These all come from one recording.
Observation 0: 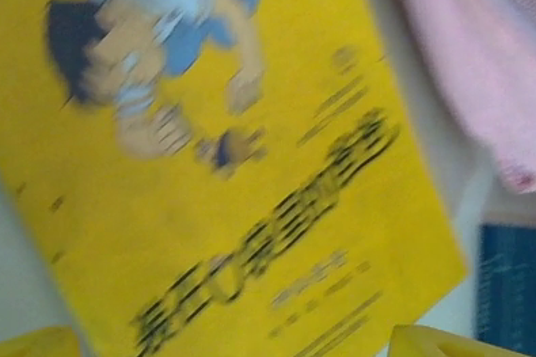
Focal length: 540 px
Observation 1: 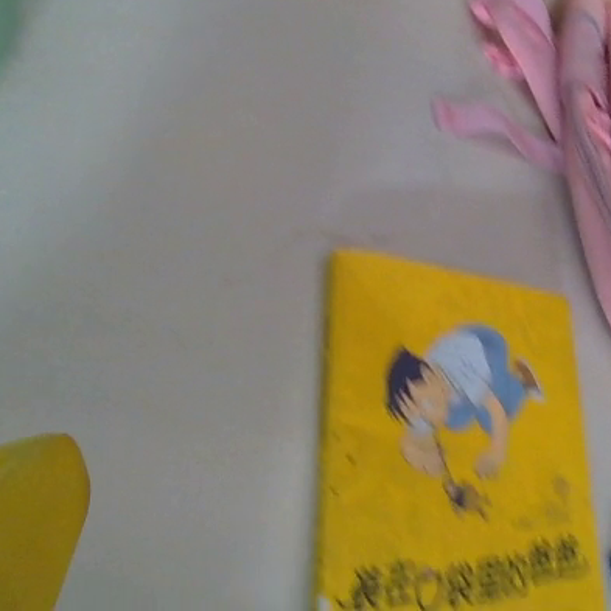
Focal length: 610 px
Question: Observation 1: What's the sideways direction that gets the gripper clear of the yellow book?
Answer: Left

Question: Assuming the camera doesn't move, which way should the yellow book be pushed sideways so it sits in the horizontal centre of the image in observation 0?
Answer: Right

